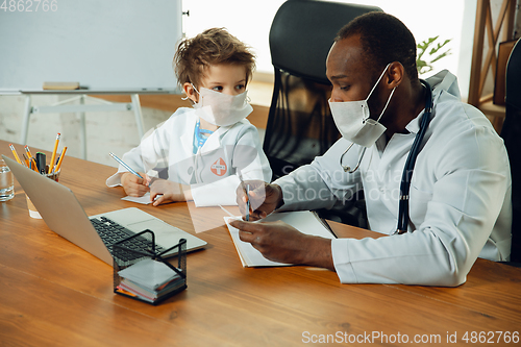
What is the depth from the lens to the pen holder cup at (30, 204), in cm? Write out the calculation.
Edges: (59, 170), (38, 219)
True size across the line of sight ~ 13.1 cm
Size in the image = sqrt((59 - 38)**2 + (219 - 170)**2) = 53 px
Focal length ~ 440 px
Distance = focal length * true size / size in the image = 440 * 13.1 / 53 = 108.8 cm
